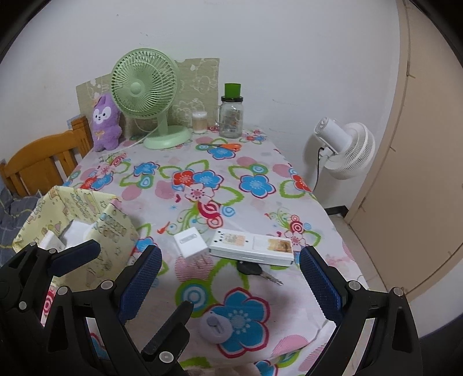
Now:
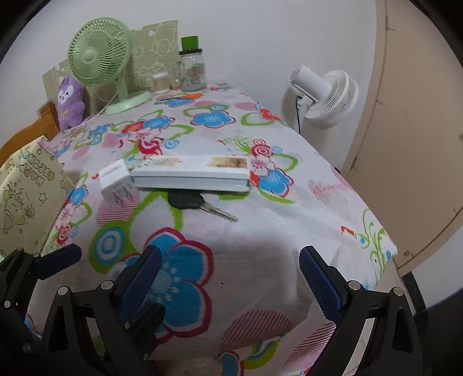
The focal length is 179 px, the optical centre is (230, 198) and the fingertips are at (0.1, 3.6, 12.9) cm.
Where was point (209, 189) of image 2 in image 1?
[266, 263]
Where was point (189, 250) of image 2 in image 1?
[255, 302]
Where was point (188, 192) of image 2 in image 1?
[251, 264]
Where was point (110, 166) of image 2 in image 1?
[185, 232]
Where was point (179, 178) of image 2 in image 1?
[247, 256]
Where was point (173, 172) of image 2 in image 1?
[244, 252]
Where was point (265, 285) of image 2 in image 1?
[298, 321]
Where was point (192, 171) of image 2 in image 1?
[258, 253]
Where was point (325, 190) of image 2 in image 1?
[336, 262]
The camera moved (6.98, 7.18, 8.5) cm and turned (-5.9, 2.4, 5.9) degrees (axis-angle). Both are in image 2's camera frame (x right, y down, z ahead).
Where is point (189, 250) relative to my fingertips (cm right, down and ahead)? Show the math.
Match in image 1: (255, 302)
Lens distortion: too large to triangulate
Depth: about 13.5 cm
Right of the camera: about -3.2 cm
Down from the camera: about 4.1 cm
From the fingertips = (right, down, depth) - fingertips = (-3.2, 4.1, 13.5) - (0.1, 3.6, 12.9) = (-3.3, 0.5, 0.6) cm
Between the fingers? maybe
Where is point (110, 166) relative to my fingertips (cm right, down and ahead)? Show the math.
Match in image 1: (185, 232)
Lens distortion: too large to triangulate
Depth: about 17.9 cm
Right of the camera: about -14.5 cm
Down from the camera: about -3.9 cm
From the fingertips = (right, down, depth) - fingertips = (-14.5, -3.9, 17.9) - (0.1, 3.6, 12.9) = (-14.6, -7.5, 5.0) cm
Between the fingers? no
